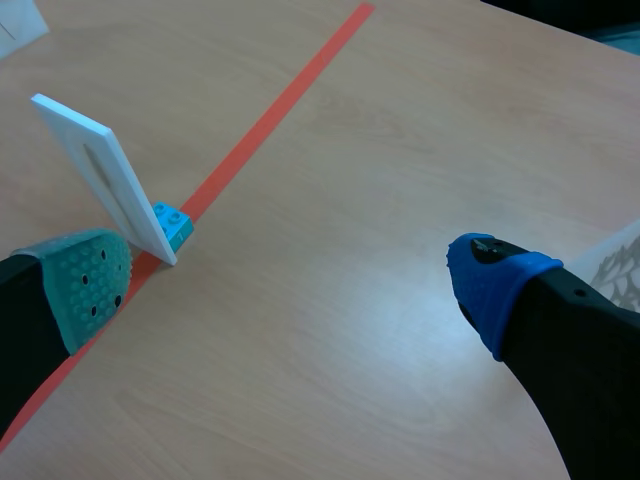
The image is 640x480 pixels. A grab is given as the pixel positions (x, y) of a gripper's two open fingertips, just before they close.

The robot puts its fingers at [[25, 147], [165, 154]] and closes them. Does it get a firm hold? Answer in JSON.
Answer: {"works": true}

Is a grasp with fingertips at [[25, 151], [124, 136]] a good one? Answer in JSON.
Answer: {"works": false, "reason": "slips"}

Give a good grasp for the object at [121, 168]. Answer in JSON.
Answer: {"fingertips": [[61, 180], [125, 130]]}

